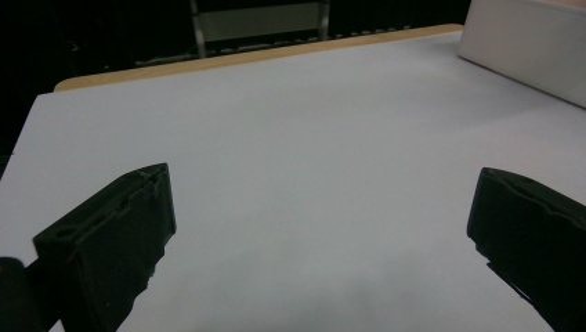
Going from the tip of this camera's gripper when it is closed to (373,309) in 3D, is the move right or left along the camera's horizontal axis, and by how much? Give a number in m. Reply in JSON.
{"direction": "right", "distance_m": 0.036}

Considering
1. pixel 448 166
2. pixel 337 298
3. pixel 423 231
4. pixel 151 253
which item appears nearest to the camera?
pixel 151 253

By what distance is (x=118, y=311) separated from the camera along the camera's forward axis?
0.219 feet

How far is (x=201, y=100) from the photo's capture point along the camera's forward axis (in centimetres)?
35.2

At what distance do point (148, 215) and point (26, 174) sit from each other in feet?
0.840

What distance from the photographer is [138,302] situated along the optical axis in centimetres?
16.9

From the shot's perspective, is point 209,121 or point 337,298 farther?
point 209,121

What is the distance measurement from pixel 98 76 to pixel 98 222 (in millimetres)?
482

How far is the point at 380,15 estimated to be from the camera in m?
2.342

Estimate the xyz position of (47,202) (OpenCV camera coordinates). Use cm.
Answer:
(-18.7, 2.8, 22.7)

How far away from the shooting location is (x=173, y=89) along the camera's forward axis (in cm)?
37.4

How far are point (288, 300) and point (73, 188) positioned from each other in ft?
0.638

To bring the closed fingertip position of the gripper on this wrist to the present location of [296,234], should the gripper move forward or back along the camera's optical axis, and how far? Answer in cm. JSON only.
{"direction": "forward", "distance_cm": 9.4}

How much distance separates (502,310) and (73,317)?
0.664 ft

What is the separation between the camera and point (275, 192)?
23.7cm

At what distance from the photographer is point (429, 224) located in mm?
215

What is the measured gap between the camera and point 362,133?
0.994 feet

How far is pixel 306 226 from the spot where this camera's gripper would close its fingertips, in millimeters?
105

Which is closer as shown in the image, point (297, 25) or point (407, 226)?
point (407, 226)

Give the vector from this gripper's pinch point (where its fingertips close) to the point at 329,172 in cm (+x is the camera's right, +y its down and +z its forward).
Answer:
(2.2, -0.2, 14.3)

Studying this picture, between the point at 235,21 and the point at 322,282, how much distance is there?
174.0 centimetres

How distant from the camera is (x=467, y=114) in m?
0.334

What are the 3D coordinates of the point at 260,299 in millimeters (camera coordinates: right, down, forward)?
(-19, 76, 172)

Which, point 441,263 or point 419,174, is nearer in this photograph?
point 441,263

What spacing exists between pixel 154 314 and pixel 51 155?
201 mm

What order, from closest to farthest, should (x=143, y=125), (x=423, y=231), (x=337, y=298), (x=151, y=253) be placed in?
1. (x=151, y=253)
2. (x=337, y=298)
3. (x=423, y=231)
4. (x=143, y=125)

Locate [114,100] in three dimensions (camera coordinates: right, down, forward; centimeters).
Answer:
(-21.1, -7.8, 35.2)
